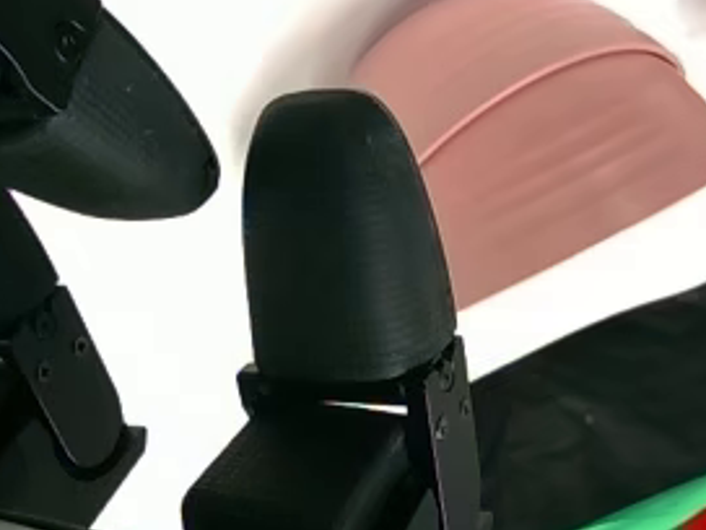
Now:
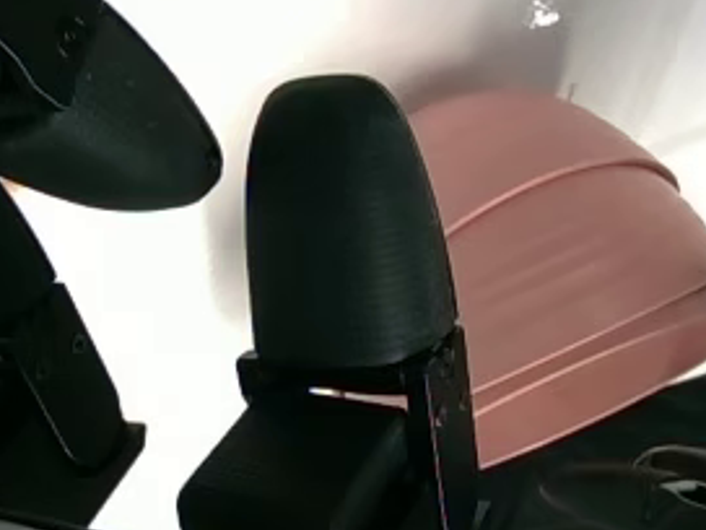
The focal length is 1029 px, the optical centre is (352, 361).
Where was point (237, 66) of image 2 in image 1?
out of view
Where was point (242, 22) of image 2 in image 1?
out of view
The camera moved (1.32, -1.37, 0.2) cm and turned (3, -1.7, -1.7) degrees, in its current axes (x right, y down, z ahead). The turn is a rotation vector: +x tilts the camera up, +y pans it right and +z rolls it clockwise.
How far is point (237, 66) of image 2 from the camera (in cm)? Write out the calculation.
Same point in image 1: out of view, so can't triangulate
Depth ≈ 26.6 cm
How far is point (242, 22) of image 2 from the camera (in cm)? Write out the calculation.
Same point in image 1: out of view, so can't triangulate
Depth ≈ 25.4 cm
